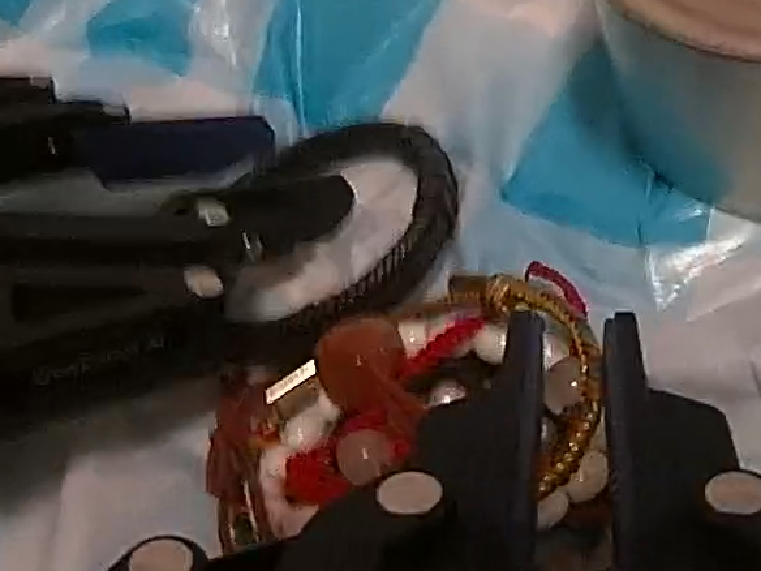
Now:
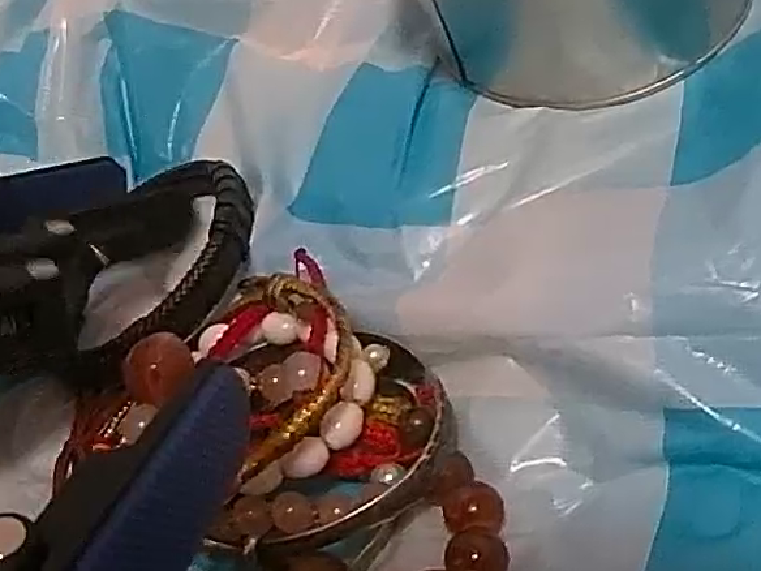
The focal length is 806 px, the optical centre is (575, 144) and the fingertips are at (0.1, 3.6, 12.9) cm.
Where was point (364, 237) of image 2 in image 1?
[598, 250]
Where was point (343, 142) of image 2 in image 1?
[572, 128]
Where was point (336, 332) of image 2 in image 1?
[584, 360]
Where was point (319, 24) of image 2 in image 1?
out of view
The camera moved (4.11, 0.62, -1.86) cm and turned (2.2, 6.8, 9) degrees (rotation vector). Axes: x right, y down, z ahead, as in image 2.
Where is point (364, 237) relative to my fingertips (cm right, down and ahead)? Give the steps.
Match in image 1: (598, 250)
Lens distortion: small
With the camera's turn undone = (598, 250) rotated by (-2.2, -6.8, -9) degrees = (521, 284)
Parallax in x = 521 - 364 = 157 px
Pixels from centre = 521 - 575 = -54 px
Depth = (focal length * move right - pixels from centre * move ahead) / parallax = (806 * 4.11 - (-54) * (-1.86)) / 157 = (3312.66 - 100.44) / 157 = 3212.22 / 157 = 20.5 cm
Right of the camera ≈ -5.5 cm
Down from the camera ≈ 2.4 cm
From the fingertips = (right, down, depth) - fingertips = (-5.5, 2.4, 20.5) - (0.1, 3.6, 12.9) = (-5.6, -1.2, 7.6) cm
Would closing now pinch that exact spot? no
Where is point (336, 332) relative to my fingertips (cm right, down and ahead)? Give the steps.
Match in image 1: (584, 360)
Lens distortion: too large to triangulate
Depth ≈ 16.0 cm
Right of the camera ≈ -5.0 cm
Down from the camera ≈ 3.9 cm
From the fingertips = (right, down, depth) - fingertips = (-5.0, 3.9, 16.0) - (0.1, 3.6, 12.9) = (-5.1, 0.3, 3.1) cm
Would closing now pinch that exact spot? no
